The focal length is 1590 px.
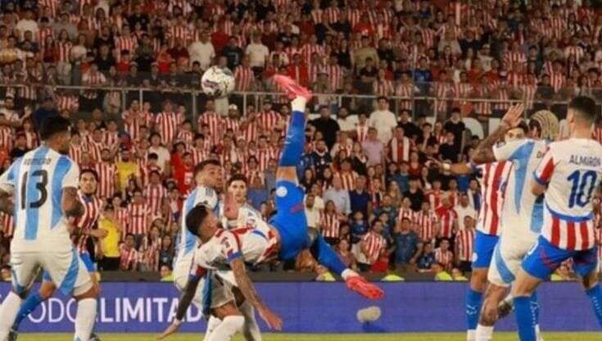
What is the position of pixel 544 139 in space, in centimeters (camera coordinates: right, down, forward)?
(256, -32, 1675)

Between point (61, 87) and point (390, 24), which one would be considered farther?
point (390, 24)

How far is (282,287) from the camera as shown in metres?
23.2

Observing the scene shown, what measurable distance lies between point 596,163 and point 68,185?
4.72 meters

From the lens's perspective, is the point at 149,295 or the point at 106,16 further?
the point at 106,16

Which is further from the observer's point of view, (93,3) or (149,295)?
(93,3)

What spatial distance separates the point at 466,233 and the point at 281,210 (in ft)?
40.6

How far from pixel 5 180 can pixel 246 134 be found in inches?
538

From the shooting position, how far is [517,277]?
14180 millimetres

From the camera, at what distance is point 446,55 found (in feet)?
108

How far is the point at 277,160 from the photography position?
27.6m

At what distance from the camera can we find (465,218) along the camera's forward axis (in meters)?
26.9

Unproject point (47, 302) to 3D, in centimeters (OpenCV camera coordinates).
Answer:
(-358, 187, 2252)

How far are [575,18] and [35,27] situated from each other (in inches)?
504

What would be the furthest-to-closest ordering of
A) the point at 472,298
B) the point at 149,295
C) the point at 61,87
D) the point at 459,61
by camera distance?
1. the point at 459,61
2. the point at 61,87
3. the point at 149,295
4. the point at 472,298

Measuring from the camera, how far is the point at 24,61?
27656 millimetres

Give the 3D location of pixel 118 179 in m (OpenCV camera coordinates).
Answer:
(-3.07, 0.16, 26.75)

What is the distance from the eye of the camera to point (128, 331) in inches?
884

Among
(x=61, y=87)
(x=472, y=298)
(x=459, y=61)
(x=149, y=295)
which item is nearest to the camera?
(x=472, y=298)

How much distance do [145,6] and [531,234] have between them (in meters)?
16.6

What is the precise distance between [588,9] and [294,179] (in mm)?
22690

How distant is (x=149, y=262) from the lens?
984 inches

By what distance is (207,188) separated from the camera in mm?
15938
